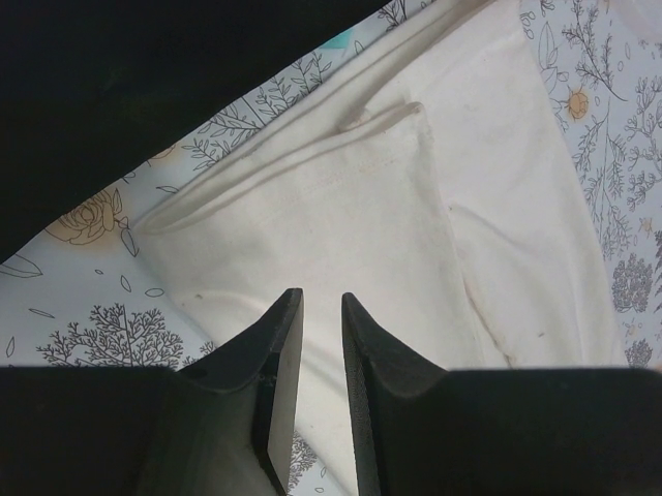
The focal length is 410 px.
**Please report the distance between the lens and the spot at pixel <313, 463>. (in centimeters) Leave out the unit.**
23.5

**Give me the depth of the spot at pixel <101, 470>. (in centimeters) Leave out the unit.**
2.9

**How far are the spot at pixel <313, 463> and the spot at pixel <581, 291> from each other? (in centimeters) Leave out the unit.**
24.0

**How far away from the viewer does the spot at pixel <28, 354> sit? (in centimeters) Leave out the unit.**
15.9

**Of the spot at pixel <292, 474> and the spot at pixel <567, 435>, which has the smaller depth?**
spot at pixel <567, 435>

